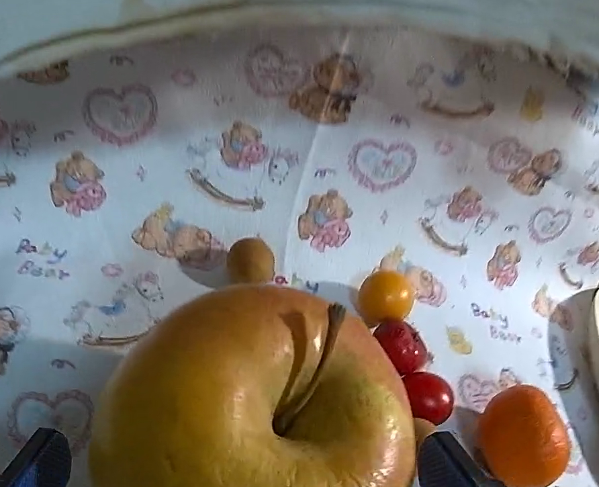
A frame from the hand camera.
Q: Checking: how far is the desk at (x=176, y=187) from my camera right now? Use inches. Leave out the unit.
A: 8.0
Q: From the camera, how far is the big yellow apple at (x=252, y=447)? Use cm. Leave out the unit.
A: 7.6
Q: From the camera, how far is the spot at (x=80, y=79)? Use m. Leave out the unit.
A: 0.162
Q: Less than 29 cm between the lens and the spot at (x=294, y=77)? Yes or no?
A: Yes
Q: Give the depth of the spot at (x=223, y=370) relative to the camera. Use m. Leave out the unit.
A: 0.085
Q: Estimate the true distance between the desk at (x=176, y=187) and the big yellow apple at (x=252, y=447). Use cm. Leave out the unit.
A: 15.4
